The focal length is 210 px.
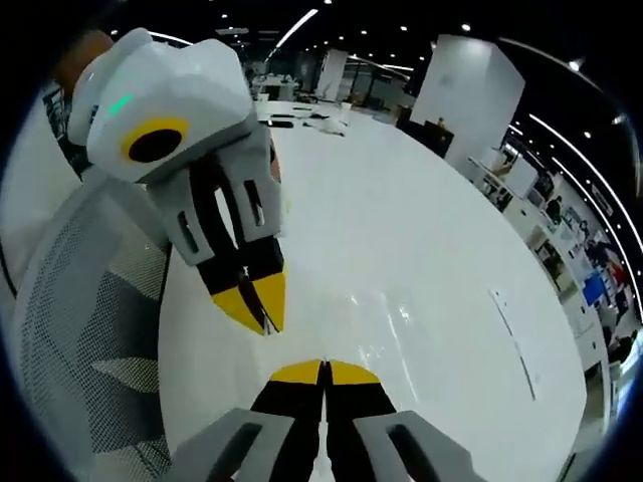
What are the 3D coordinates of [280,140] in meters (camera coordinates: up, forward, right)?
(0.380, 0.602, -0.134)

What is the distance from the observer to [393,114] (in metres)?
4.50

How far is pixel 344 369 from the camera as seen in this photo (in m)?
0.10

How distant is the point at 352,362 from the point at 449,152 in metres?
2.73

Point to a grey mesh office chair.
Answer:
(85, 331)

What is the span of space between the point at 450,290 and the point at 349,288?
0.650 ft

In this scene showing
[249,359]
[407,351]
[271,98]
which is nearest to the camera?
[249,359]

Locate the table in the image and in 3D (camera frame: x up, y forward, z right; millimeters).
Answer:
(432, 231), at (59, 433, 250)

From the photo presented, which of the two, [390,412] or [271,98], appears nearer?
[390,412]

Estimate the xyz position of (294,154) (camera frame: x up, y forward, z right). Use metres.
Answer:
(0.287, 0.537, -0.076)

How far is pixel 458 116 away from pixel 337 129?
2.17m

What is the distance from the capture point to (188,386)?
0.16 metres

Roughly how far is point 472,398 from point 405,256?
0.27m

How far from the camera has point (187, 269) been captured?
0.801 feet

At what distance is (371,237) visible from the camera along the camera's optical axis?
0.37 metres

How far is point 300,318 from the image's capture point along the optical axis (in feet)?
0.79

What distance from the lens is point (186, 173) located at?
100mm

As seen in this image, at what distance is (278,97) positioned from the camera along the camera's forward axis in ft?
11.51

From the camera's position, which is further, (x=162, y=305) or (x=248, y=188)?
(x=162, y=305)
